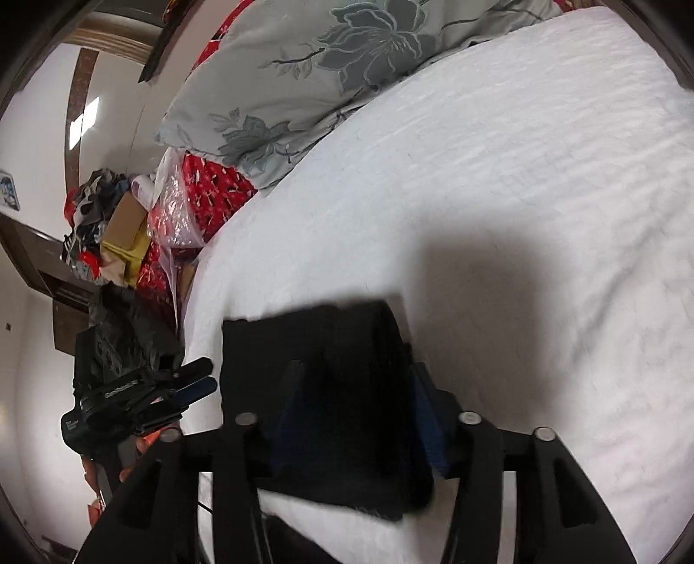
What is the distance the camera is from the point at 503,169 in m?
0.140

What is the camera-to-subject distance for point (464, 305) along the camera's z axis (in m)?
0.140

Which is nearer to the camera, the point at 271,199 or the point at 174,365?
the point at 271,199

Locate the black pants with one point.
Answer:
(329, 403)

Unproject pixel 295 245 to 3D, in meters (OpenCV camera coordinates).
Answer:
(-0.062, -0.057, 0.282)

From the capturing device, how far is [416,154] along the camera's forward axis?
0.196 metres

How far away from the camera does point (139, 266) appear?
2.623ft

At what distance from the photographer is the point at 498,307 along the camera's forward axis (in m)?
0.126

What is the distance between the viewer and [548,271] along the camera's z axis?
11.0 centimetres

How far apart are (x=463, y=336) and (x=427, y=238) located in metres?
0.069

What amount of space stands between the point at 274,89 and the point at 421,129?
22.6 centimetres

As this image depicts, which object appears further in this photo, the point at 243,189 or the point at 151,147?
the point at 151,147

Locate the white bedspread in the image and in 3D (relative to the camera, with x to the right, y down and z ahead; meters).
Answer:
[498,217], at (0.087, -0.048, 0.137)

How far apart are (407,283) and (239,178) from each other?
54.6 cm

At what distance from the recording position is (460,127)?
0.562 feet

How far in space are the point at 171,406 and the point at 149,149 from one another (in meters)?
1.000

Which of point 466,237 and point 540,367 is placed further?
point 466,237

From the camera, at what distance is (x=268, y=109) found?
0.303 m

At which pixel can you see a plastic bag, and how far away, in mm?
(173, 208), 597 mm

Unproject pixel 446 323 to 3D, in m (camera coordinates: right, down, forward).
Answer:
(0.054, 0.015, 0.145)

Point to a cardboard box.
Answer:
(126, 217)
